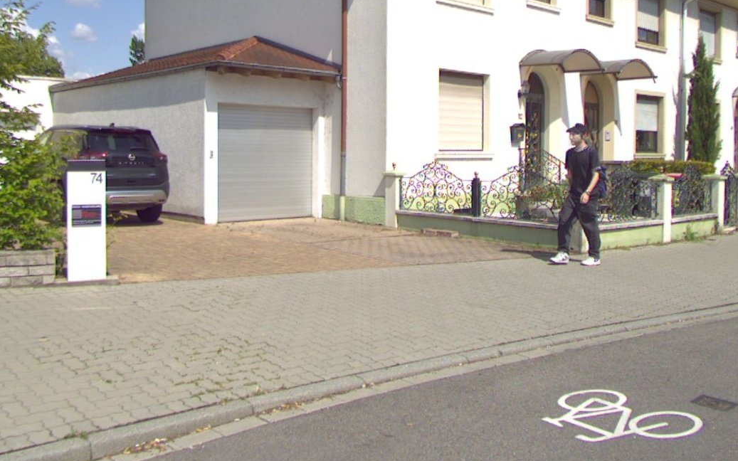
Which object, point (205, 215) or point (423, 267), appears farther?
point (205, 215)

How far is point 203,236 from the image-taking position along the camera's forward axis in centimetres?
1067

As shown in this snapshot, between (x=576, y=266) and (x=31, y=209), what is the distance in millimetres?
6439

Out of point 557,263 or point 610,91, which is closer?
point 557,263

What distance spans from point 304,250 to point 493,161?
22.3 ft

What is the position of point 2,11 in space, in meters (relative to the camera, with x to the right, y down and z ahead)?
(-3.38, -1.93, 6.07)

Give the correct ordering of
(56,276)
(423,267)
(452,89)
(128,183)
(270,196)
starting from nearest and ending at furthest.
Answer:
(56,276) → (423,267) → (128,183) → (270,196) → (452,89)

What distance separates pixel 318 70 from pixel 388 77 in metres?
1.36

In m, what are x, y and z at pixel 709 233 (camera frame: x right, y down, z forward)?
(5.73, 0.01, 12.69)

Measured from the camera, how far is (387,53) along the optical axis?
41.7 ft

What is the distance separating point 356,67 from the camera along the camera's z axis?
523 inches

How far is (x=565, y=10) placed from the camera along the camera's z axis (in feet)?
54.8

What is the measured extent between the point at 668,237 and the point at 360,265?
18.8 ft

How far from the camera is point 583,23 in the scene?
1734 centimetres

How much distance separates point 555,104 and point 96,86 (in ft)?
34.9

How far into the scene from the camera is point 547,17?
1622 centimetres

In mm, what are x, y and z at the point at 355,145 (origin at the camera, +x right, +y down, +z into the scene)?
(-272, -1567, 13479)

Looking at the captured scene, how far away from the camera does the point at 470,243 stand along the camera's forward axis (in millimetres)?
10873

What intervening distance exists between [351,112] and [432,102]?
5.14ft

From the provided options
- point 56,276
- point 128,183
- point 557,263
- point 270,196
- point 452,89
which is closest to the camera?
point 56,276

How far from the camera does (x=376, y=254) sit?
9422 millimetres

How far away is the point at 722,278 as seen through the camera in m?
9.01

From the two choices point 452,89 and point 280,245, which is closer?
point 280,245
